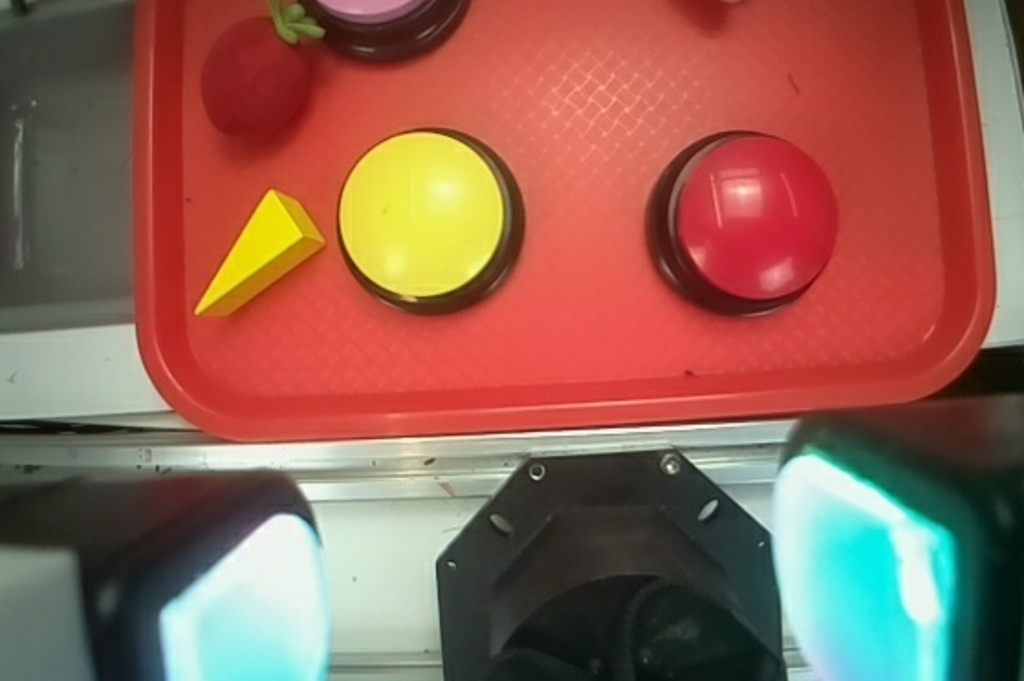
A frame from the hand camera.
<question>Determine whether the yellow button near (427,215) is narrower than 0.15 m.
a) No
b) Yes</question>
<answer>b)</answer>
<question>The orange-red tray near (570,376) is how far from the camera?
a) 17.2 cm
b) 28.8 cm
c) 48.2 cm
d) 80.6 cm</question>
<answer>b)</answer>
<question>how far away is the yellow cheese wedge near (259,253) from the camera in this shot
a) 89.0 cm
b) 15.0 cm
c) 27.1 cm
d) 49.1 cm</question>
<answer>c)</answer>
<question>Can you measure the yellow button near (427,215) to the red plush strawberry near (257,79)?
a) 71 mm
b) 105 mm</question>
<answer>b)</answer>
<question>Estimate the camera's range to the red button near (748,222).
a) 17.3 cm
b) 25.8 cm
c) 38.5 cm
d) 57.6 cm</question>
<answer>b)</answer>
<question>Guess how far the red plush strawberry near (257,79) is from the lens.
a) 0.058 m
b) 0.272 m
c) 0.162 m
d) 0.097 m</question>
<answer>b)</answer>
